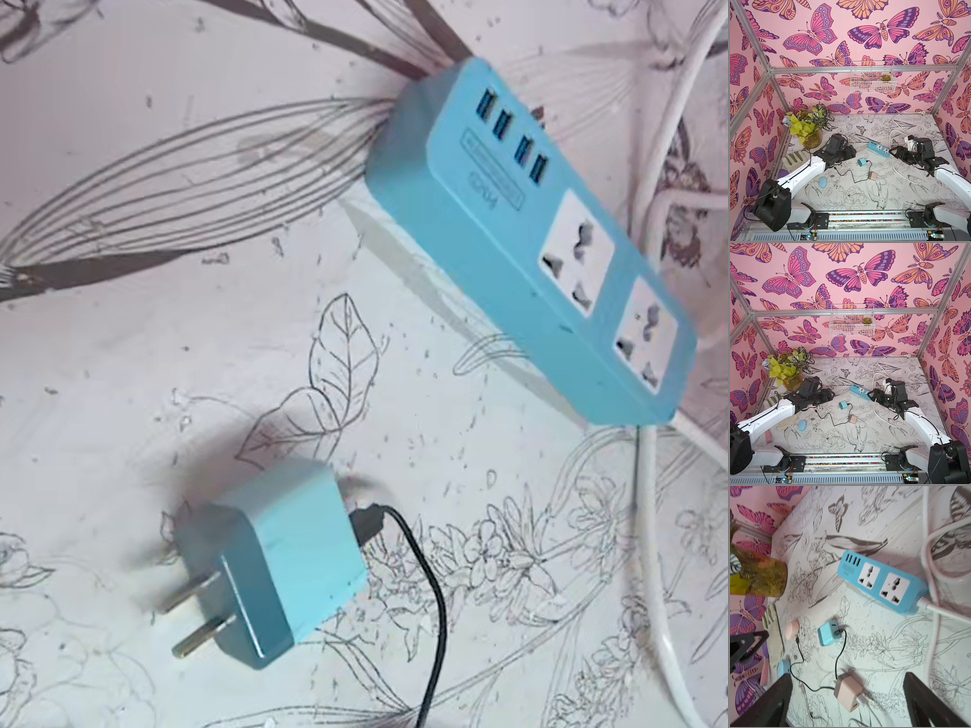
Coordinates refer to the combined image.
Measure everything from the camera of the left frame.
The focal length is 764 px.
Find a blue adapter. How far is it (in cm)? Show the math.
Pixel: (272, 565)
Endpoints: (196, 600), (353, 526)
Size in pixels = √((353 − 196)² + (600 − 526)²) = 174 px
Physical size ≈ 5.0 cm
Depth = focal length × physical size / size in pixels = 764 × 5.0 / 174 = 22.0 cm
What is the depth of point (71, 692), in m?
0.208
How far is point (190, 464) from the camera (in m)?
0.229
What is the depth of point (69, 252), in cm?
21.2
